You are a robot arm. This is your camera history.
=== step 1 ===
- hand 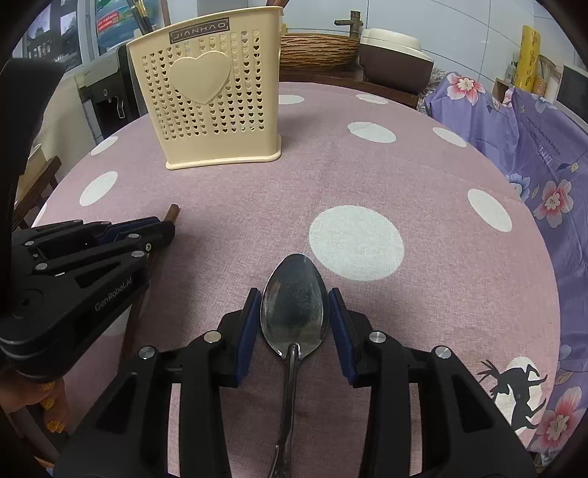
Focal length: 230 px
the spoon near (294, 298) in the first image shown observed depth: 118 millimetres
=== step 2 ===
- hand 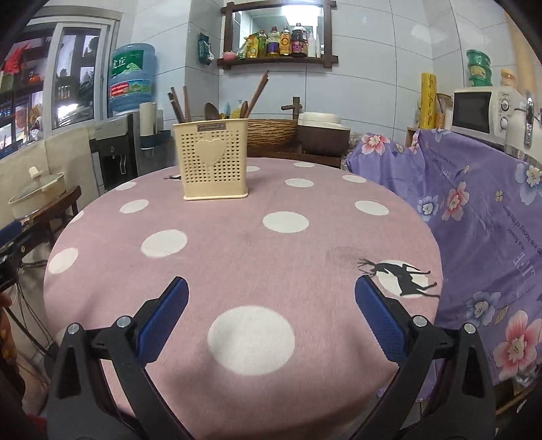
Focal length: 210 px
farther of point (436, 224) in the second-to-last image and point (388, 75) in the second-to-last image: point (388, 75) in the second-to-last image
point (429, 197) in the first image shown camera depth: 192 millimetres
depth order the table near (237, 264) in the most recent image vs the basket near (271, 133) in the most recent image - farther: the basket
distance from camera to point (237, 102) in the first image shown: 171 millimetres
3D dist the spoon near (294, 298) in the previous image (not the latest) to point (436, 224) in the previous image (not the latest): 141 millimetres
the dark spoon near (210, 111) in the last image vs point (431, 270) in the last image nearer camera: point (431, 270) in the last image
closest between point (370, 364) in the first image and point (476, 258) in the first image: point (370, 364) in the first image
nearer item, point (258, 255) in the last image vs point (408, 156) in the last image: point (258, 255) in the last image
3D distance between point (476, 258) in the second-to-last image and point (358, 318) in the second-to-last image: 136 millimetres
